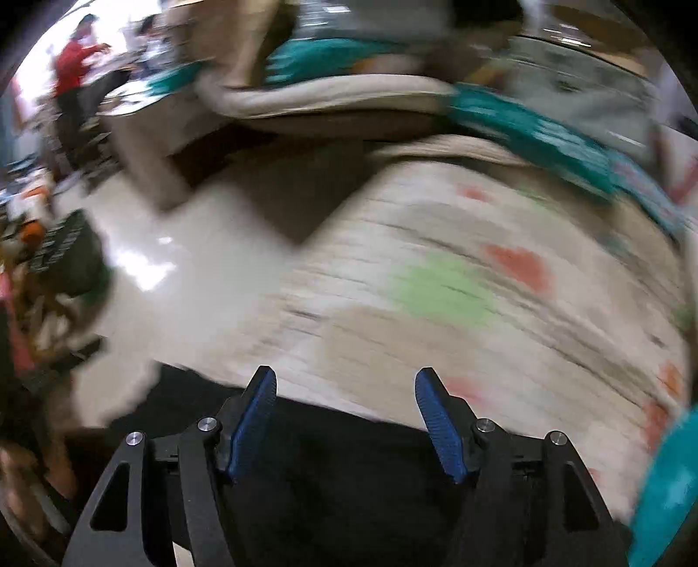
<question>Can you tell how far the surface at [332, 216] is from the camera, in inches? Tell me briefly.</question>
<answer>In this image, the depth of the surface at [332, 216] is roughly 31 inches.</answer>
<question>Can you tell how far the surface at [371, 329] is from the camera, in inches? Tell me briefly.</question>
<answer>In this image, the depth of the surface at [371, 329] is roughly 9 inches.</answer>
<question>Can you tell how far the surface at [216, 90] is from the camera, in inches? Tell me briefly.</question>
<answer>In this image, the depth of the surface at [216, 90] is roughly 20 inches.</answer>
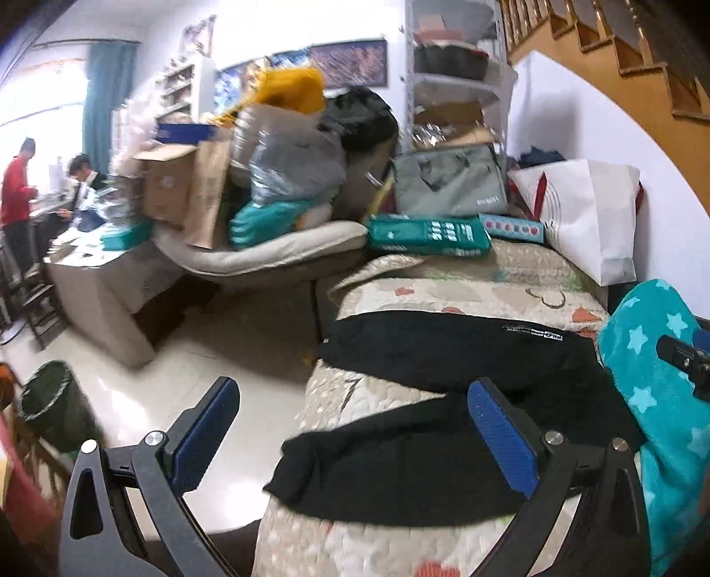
<question>Can you tell how far the surface at [242, 111] is from the camera, in inches? Tell me briefly.</question>
<answer>In this image, the depth of the surface at [242, 111] is roughly 27 inches.</answer>
<question>Can you tell how far the surface at [255, 352] is from the camera, in inches? Tell me briefly.</question>
<answer>In this image, the depth of the surface at [255, 352] is roughly 38 inches.</answer>
<question>Can you tell how far the surface at [365, 252] is from the camera, in inches? Tell me briefly.</question>
<answer>In this image, the depth of the surface at [365, 252] is roughly 28 inches.</answer>
